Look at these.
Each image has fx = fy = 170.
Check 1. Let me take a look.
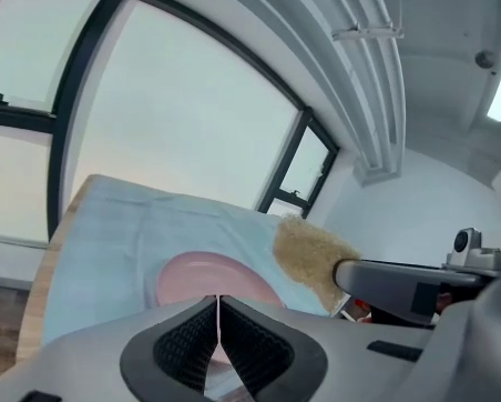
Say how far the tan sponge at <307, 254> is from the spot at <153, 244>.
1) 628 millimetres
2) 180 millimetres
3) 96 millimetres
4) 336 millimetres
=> 4) 336 millimetres
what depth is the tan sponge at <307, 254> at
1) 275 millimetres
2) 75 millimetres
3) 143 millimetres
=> 3) 143 millimetres
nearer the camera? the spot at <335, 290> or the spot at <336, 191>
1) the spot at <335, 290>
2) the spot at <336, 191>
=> 1) the spot at <335, 290>
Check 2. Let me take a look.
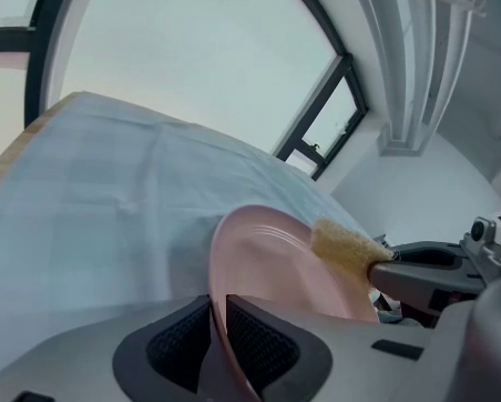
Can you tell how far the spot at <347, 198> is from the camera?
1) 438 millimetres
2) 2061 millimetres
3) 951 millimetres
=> 2) 2061 millimetres
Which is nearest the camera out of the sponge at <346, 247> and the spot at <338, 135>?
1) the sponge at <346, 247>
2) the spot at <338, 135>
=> 1) the sponge at <346, 247>
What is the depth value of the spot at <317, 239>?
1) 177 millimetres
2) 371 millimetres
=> 1) 177 millimetres
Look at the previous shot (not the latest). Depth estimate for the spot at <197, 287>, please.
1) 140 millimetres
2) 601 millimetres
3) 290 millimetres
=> 3) 290 millimetres
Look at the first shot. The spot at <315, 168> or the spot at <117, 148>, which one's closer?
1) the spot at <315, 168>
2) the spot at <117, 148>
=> 2) the spot at <117, 148>
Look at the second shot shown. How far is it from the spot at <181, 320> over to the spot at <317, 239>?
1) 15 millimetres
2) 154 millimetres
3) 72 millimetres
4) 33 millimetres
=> 2) 154 millimetres
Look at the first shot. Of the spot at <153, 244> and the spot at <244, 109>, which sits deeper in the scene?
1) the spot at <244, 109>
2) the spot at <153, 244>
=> 1) the spot at <244, 109>
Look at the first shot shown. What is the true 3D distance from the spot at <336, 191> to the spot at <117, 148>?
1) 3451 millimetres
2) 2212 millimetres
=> 2) 2212 millimetres
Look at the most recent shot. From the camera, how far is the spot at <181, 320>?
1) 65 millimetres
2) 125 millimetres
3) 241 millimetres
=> 1) 65 millimetres
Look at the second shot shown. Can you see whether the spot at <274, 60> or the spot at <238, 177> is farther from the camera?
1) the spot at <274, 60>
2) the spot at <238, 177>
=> 1) the spot at <274, 60>
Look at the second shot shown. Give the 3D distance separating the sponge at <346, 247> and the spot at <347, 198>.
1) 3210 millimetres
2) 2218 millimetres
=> 2) 2218 millimetres
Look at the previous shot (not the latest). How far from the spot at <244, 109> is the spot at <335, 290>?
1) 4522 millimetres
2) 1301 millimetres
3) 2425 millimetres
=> 2) 1301 millimetres
